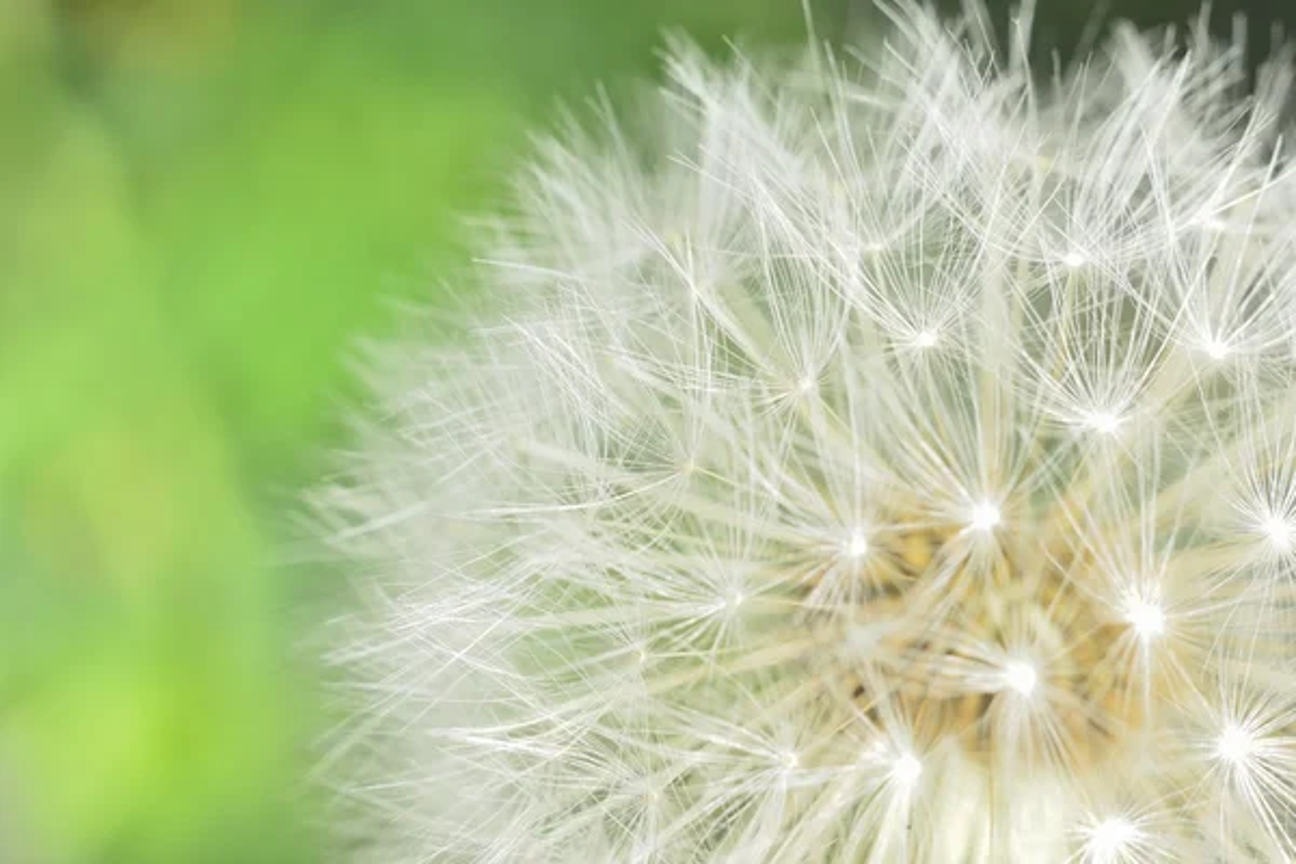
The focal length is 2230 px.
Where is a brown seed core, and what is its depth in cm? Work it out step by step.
Pixel: (988, 653)
Edge pixels: (811, 618), (1143, 700)
Size in pixels = √((1143 − 811)² + (700 − 618)²) = 342 px
Real size ≈ 1.2 cm
Distance = focal length × real size ÷ size in pixels = 2230 × 1.2 ÷ 342 = 7.8 cm
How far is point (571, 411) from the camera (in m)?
0.084
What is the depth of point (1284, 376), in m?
0.081
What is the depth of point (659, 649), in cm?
8.2
